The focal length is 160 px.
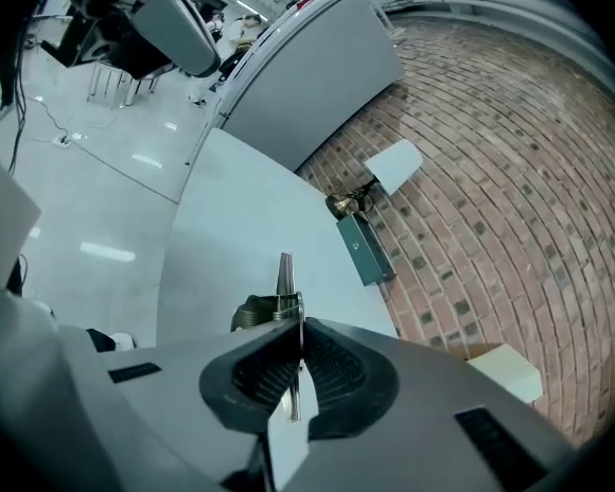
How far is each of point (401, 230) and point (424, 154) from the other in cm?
34.3

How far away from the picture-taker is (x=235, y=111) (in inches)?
21.96

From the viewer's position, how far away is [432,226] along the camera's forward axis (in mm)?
480

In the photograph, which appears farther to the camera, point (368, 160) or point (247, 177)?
point (368, 160)

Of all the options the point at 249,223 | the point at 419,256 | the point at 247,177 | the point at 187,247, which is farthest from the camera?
the point at 419,256

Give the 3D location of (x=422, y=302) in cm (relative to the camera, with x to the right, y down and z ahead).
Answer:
(38.3, 19.2, 45.9)

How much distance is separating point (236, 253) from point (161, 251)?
2.808ft

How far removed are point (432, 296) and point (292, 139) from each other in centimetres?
95.2

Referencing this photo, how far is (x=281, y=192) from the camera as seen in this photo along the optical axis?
41.5cm

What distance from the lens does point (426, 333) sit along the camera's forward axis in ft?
1.395

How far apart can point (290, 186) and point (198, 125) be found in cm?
207.4

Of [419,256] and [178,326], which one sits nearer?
[178,326]

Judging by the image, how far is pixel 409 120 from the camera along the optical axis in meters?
0.565

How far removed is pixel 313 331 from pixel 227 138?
493mm

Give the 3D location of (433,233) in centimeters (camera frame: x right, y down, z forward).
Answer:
(43.4, -3.8, 47.5)

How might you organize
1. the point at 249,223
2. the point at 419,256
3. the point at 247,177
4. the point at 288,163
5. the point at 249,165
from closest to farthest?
the point at 249,223 → the point at 247,177 → the point at 249,165 → the point at 419,256 → the point at 288,163

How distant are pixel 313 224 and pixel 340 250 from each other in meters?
0.122

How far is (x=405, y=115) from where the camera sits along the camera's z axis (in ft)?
1.899

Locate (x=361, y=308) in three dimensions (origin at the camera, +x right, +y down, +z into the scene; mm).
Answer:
(140, 163, 398)

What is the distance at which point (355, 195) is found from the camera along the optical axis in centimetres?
60.8

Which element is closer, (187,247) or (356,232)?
(187,247)

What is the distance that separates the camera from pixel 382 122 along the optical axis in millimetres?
665

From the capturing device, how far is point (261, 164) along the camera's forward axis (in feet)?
1.366
